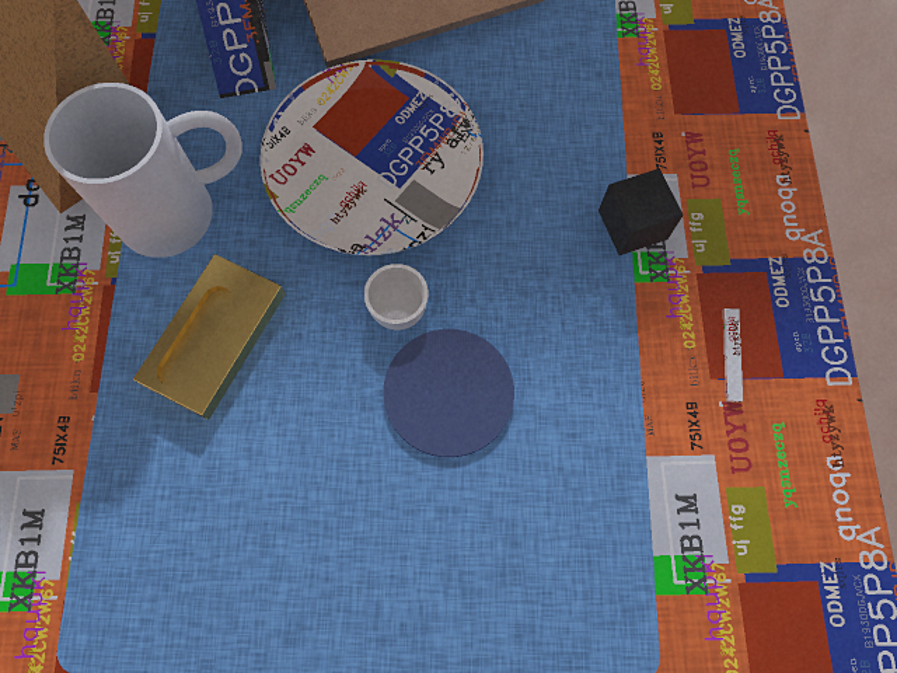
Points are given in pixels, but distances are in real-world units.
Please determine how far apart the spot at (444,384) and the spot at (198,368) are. approx. 15.8 cm
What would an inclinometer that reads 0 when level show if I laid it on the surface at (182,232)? approx. 90 degrees
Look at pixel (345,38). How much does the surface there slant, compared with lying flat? approx. 21 degrees
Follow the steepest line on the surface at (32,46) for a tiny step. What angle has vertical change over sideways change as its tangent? approx. 63 degrees
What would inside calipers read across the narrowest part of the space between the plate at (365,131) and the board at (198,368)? approx. 3.8 cm
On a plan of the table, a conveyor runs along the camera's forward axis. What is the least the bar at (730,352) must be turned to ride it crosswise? approx. 86 degrees
